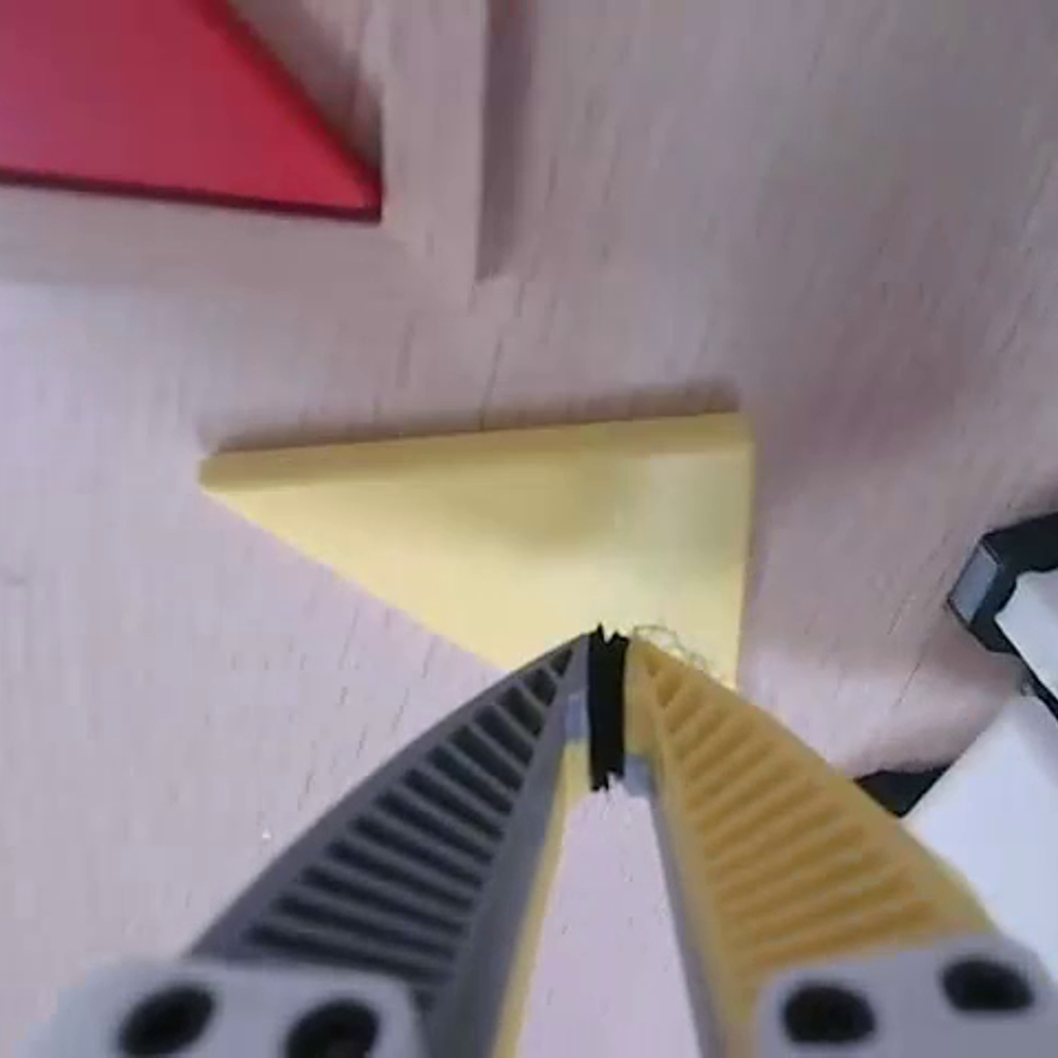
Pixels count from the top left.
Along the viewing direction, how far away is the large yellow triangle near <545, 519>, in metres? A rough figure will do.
0.14
